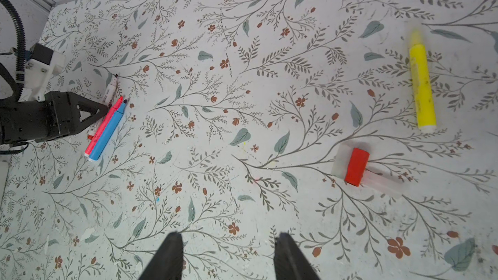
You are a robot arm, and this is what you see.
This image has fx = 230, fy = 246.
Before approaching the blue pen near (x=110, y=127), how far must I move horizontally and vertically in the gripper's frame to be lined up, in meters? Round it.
left: 0.22 meters, then down: 0.13 meters

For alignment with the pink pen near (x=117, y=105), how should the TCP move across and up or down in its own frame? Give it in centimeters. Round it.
left: 21 centimeters, then down: 10 centimeters

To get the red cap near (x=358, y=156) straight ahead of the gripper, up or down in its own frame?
down

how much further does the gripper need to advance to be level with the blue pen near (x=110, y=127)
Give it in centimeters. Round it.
about 32 centimeters

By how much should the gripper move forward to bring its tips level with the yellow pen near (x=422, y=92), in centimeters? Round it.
about 17 centimeters

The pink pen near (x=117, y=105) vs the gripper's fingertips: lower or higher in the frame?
higher

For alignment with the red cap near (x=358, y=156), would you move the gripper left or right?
right

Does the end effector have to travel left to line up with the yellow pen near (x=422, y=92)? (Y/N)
N

